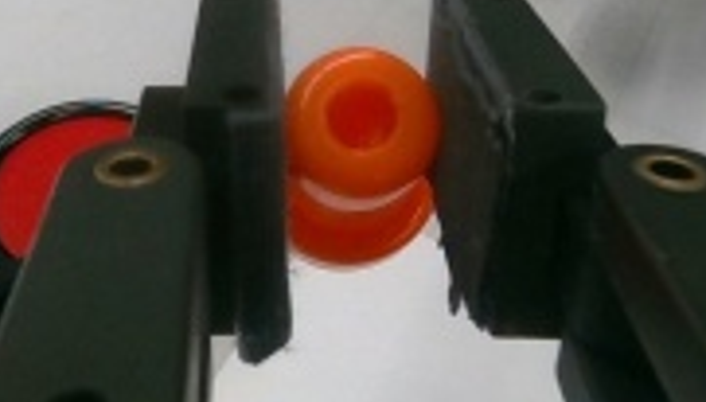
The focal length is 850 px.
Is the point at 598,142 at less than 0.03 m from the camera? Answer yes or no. No
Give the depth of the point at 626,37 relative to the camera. 33.3 cm
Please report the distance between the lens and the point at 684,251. 6.8 cm
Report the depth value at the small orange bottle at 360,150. 10.2 cm
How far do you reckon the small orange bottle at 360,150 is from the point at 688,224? 4.2 cm
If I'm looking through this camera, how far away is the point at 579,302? 8.3 cm
